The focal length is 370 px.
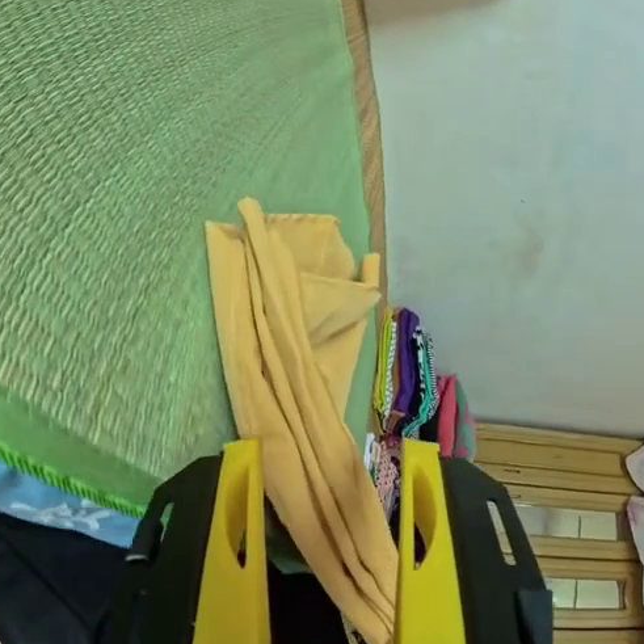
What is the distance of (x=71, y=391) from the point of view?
8.9cm

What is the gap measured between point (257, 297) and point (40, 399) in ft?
0.372

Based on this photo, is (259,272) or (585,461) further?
(585,461)

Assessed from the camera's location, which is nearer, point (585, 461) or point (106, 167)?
point (106, 167)

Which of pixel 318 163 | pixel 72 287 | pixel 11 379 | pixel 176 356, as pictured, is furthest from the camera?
pixel 318 163

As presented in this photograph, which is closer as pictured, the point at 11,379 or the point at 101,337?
the point at 11,379

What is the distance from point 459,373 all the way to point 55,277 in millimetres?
1377

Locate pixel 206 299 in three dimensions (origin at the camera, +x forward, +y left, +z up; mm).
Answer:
(168, 52, 12)

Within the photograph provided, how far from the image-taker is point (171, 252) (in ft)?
0.474

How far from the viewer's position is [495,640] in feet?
0.152

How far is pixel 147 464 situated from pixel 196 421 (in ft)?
0.108

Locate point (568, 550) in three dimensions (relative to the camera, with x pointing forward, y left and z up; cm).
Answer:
(109.5, -103.3, -83.7)

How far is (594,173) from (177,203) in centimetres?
88.7

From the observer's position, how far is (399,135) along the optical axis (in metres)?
0.752

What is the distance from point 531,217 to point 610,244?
22.7cm

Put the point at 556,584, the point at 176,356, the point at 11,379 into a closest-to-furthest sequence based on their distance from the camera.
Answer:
the point at 11,379
the point at 176,356
the point at 556,584

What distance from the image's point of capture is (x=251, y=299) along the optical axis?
7.12 inches

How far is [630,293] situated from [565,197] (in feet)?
1.254

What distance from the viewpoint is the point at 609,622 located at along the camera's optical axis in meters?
0.858

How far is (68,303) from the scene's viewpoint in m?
0.092

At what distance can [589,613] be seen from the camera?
0.908 m

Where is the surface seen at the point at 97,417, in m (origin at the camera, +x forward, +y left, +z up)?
(0.097, 0.068, -0.024)

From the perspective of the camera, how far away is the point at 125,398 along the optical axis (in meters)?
0.111
